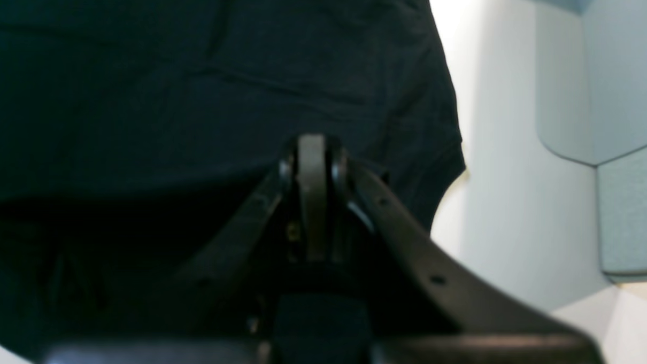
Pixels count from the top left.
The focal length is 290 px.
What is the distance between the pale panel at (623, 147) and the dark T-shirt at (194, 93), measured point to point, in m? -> Approximately 0.37 meters.
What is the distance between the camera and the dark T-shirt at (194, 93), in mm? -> Approximately 249 millimeters.
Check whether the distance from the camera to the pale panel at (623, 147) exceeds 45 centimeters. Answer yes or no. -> No.
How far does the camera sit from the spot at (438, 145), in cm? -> Approximately 27 centimeters.
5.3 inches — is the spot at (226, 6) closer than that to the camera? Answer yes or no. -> No.
